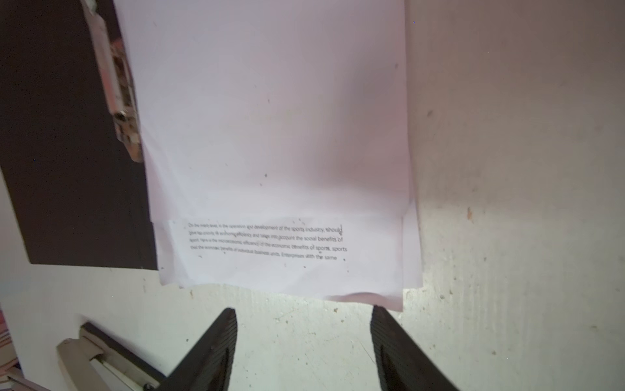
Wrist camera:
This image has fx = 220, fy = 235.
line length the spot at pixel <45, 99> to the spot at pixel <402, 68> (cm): 36
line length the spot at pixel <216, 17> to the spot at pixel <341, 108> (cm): 11
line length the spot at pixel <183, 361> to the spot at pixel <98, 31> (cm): 23
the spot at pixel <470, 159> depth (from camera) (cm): 13
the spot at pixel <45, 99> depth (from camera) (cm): 24
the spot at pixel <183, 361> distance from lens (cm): 7
